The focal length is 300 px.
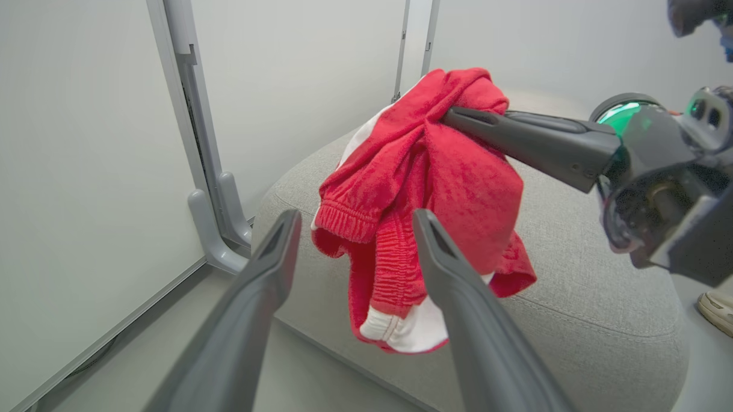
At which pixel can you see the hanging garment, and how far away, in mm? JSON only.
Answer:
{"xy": [451, 182], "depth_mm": 142}

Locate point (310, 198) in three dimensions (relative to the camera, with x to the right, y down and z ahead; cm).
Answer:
(-7.9, -1.1, 41.4)

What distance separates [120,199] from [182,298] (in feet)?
0.99

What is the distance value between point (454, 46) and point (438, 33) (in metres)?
0.09

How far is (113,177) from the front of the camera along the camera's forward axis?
1.457 feet

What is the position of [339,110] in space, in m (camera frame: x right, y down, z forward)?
(-0.096, -0.336, 1.026)

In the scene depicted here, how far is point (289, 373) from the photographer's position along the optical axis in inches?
21.45

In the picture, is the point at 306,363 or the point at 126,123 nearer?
the point at 126,123

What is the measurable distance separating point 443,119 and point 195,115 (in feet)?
1.80

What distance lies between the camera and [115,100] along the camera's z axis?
0.41 m

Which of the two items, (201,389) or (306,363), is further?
(306,363)

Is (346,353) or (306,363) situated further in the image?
(306,363)

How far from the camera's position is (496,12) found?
1068mm

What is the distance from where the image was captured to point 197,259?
651 millimetres

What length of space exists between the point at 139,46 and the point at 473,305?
1.878 feet

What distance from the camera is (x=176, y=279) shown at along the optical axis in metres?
0.61

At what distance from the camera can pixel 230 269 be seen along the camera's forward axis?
0.66 meters

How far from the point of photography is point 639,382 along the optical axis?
0.868 ft

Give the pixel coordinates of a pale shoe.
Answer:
[725, 314]
